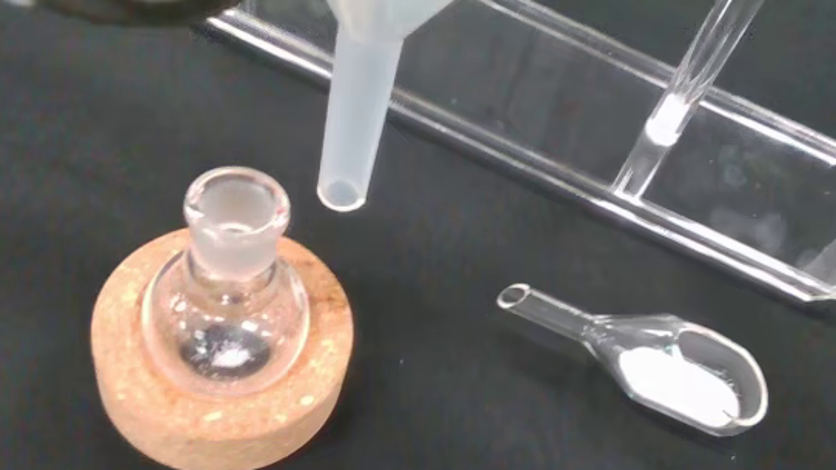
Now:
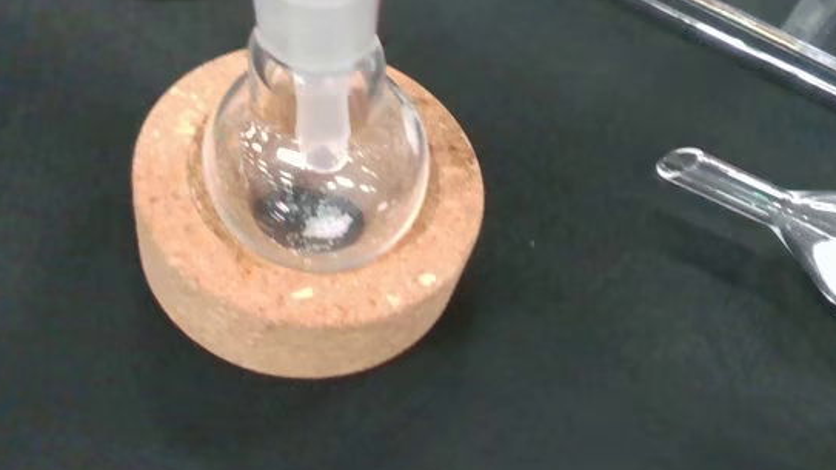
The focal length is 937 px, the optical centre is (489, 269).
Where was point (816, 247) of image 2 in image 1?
[621, 356]
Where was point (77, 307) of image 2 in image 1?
[51, 428]
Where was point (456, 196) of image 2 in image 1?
[331, 336]
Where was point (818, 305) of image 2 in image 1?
[624, 402]
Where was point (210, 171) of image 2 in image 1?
[147, 327]
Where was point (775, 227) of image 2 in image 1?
[587, 343]
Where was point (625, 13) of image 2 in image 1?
[485, 171]
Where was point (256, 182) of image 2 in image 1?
[181, 333]
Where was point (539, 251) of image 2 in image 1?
[406, 368]
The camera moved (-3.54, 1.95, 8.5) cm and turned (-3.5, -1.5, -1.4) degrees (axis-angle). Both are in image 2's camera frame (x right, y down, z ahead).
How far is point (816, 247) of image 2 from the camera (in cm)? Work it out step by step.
Same point in image 1: (621, 356)
Lens distortion: small
Corrected for the turn = (621, 356) rotated by (3.5, 1.5, 1.4) degrees = (644, 302)
Disparity in x = 644 - 816 = -172 px
Pixels from centre = 644 - 489 = 155 px
Depth = (focal length * move right - pixels from centre * move ahead) / disparity = (937 * (-3.54) - 155 * 8.5) / (-172) = (-3316.98 - 1317.5) / (-172) = -4634.48 / (-172) = 26.9 cm
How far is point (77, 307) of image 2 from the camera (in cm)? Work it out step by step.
Same point in image 1: (51, 428)
Lens distortion: small
Corrected for the turn = (51, 428) rotated by (3.5, 1.5, 1.4) degrees = (81, 358)
Disparity in y = 358 - 307 = 51 px
Pixels from centre = 358 - 269 = 89 px
Depth = (focal length * move down - pixels from centre * move ahead) / disparity = (937 * 1.95 - 89 * 8.5) / 51 = (1827.15 - 756.5) / 51 = 1070.65 / 51 = 21.0 cm
